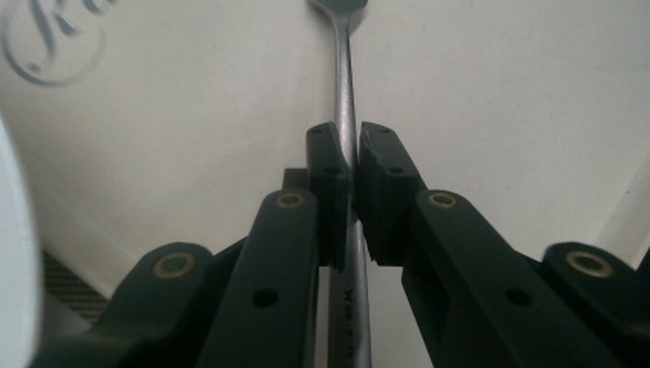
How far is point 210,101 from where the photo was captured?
0.118 metres

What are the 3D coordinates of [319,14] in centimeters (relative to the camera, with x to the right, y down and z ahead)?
(-0.1, -6.6, 13.0)

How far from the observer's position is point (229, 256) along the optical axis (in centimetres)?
7.1

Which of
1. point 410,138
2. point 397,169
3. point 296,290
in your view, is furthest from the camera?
point 410,138

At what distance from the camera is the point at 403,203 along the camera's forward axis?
0.083 metres

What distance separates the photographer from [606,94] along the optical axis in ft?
0.508

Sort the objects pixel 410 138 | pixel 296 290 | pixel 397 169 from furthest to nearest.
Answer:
1. pixel 410 138
2. pixel 397 169
3. pixel 296 290

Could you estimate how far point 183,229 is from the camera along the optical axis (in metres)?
0.111

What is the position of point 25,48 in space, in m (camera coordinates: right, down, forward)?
(-0.097, -0.044, 0.108)

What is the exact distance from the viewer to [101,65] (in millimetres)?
112

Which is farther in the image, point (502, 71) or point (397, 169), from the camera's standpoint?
point (502, 71)

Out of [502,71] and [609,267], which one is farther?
[502,71]

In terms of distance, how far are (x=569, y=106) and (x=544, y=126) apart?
17 mm

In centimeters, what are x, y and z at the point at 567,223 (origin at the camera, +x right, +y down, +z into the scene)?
(10.7, 1.7, 14.4)

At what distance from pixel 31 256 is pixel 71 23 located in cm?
8.3

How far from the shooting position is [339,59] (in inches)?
4.96

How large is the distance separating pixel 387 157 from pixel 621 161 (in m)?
0.138

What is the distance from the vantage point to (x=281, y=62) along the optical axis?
12.5 centimetres

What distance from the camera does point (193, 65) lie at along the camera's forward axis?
118 millimetres

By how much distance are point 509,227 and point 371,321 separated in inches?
2.76

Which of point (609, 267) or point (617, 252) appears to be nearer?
point (609, 267)

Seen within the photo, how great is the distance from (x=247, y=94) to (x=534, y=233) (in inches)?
5.14

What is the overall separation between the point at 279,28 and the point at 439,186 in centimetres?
8.7
